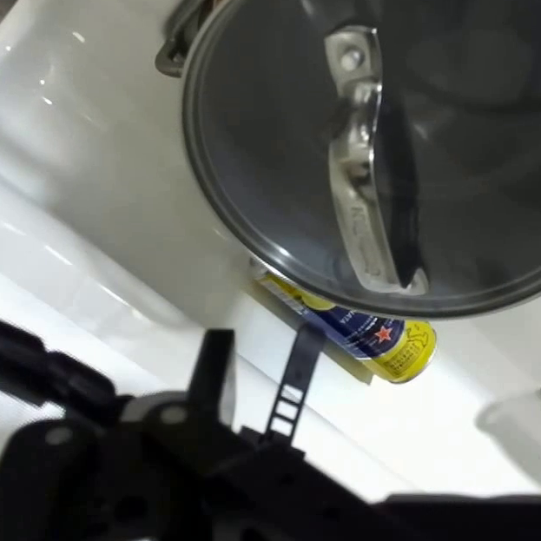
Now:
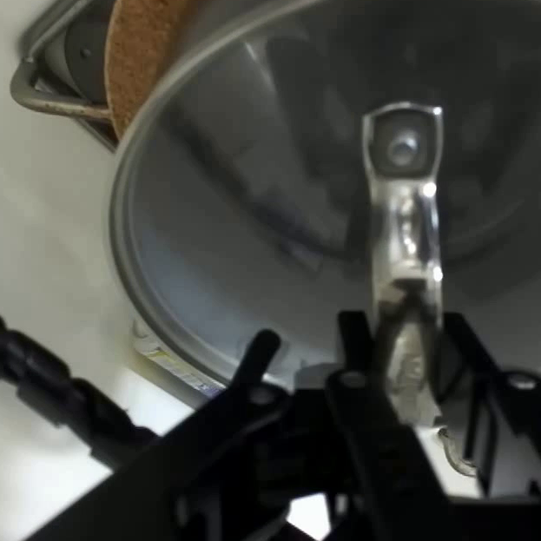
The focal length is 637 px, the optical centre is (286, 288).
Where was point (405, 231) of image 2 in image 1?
[360, 119]
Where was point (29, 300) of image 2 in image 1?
[172, 231]
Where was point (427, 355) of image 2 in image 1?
[379, 216]
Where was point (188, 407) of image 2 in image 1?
[291, 329]
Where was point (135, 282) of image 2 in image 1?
[209, 183]
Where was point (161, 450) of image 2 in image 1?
on the gripper
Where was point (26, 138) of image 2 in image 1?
[171, 101]
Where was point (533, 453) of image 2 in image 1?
on the gripper
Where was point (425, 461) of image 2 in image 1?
on the gripper
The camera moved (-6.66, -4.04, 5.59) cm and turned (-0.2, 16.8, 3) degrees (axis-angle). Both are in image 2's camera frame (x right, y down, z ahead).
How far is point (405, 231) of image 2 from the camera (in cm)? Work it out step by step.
Match in image 1: (360, 119)
Lens distortion: small
With the camera's turn undone = (360, 119) rotated by (0.2, -16.8, -3) degrees = (163, 116)
Disparity in x = 163 − 405 = -242 px
Pixels from centre = 163 − 286 = -123 px
Depth = (focal length × move right − pixels from centre × move ahead) / disparity = (637 × (-6.66) − (-123) × 5.59) / (-242) = (-4242.42 − (-687.57)) / (-242) = -3554.85 / (-242) = 14.7 cm
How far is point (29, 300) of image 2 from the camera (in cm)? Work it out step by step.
Match in image 1: (172, 231)
Lens distortion: small
With the camera's turn undone = (172, 231) rotated by (0.2, -16.8, -3) degrees = (-41, 235)
Disparity in x = -41 − 29 = -70 px
Pixels from centre = -41 − 286 = -327 px
Depth = (focal length × move right − pixels from centre × move ahead) / disparity = (637 × (-6.66) − (-327) × 5.59) / (-70) = (-4242.42 − (-1827.93)) / (-70) = -2414.49 / (-70) = 34.5 cm
